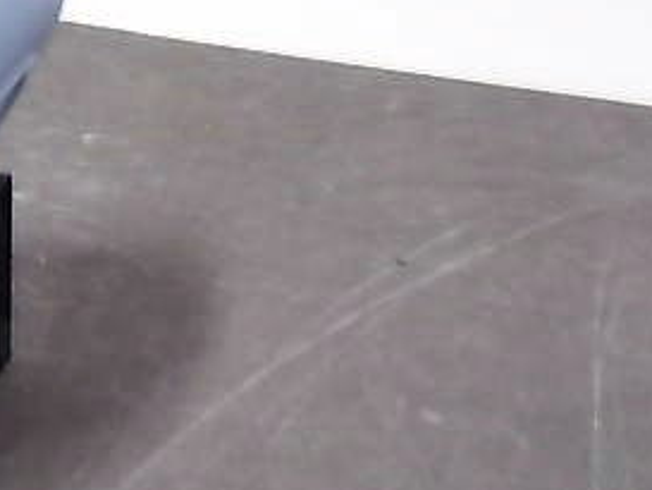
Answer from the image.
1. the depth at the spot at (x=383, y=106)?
69.7 cm
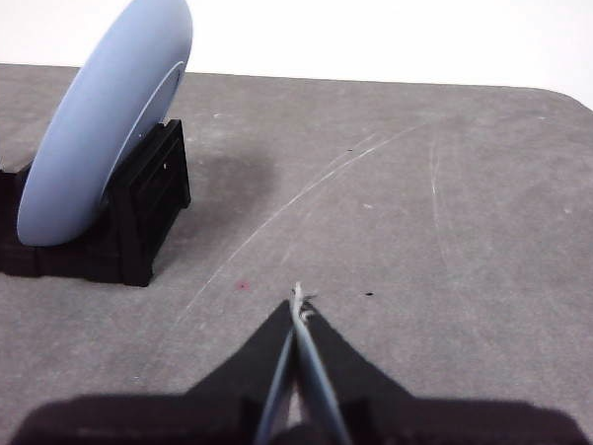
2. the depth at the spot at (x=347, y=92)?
67.9 cm
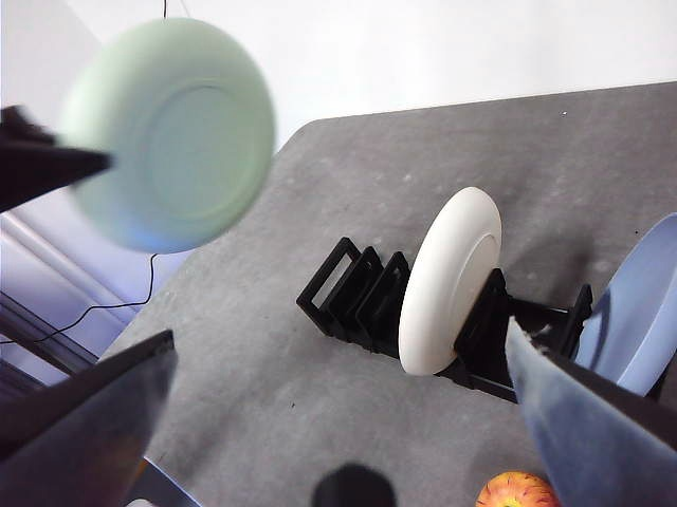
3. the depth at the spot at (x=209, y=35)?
29.4 cm
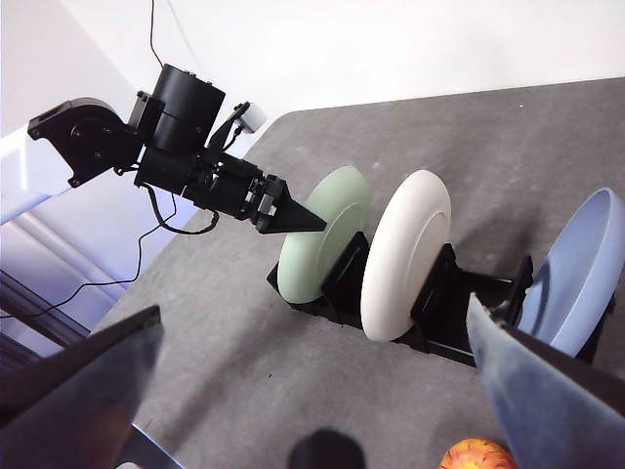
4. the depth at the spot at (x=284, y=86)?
111.9 cm
